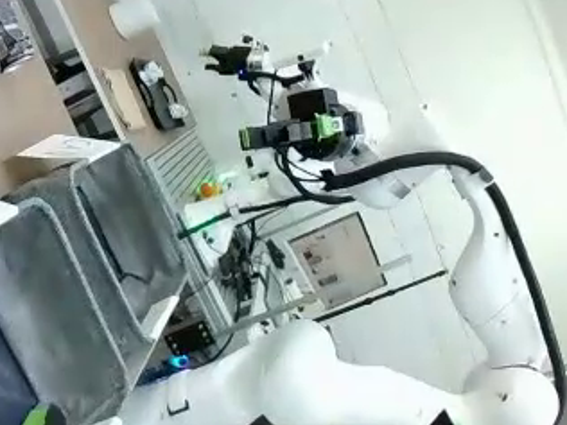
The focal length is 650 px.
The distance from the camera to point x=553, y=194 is 376 cm.
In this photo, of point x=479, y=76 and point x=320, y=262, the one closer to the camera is point x=320, y=262.
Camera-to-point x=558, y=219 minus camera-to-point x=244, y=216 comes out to 174 cm.
